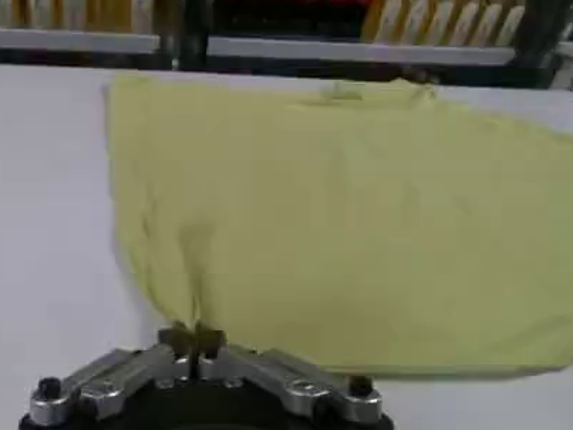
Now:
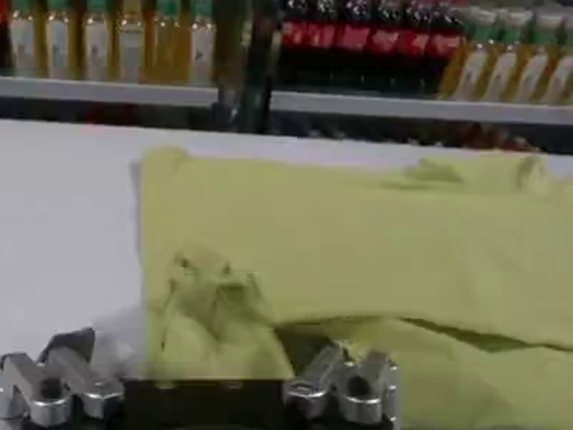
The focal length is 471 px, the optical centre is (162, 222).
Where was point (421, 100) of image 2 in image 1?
[345, 44]
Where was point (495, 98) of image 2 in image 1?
[410, 41]
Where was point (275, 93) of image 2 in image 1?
[212, 38]
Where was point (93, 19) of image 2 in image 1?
out of view
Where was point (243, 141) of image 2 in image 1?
[176, 82]
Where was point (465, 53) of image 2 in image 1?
out of view
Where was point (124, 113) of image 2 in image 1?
[70, 61]
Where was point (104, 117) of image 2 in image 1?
[51, 65]
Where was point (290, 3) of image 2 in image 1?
out of view
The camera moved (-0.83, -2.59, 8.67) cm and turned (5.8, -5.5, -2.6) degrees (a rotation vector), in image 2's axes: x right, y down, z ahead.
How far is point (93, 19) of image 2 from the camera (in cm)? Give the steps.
Same point in image 1: out of view, so can't triangulate
Depth by eye ≈ 95.0 cm
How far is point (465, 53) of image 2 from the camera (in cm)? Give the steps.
Same point in image 1: out of view, so can't triangulate
Depth by eye ≈ 105.1 cm
